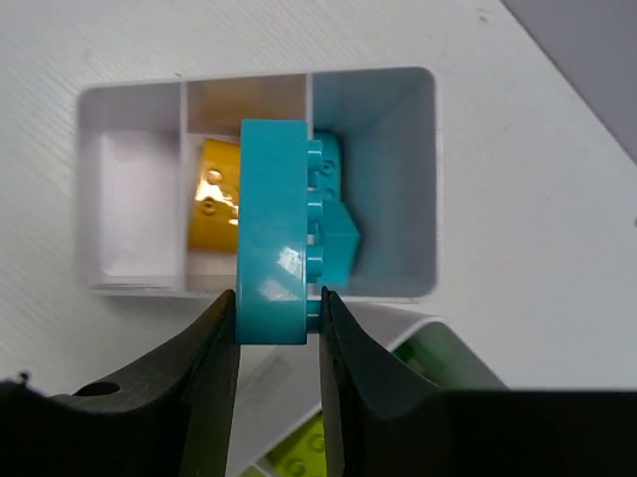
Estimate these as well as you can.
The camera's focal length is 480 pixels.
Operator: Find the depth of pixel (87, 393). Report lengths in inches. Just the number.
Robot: 2.8
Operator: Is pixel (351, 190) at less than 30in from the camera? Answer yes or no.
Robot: Yes.
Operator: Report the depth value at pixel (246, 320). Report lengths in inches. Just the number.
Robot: 4.9
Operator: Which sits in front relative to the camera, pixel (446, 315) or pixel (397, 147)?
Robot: pixel (397, 147)
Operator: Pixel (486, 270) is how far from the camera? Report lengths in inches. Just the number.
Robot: 14.1
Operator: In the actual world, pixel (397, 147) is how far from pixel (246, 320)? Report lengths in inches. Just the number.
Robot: 5.1
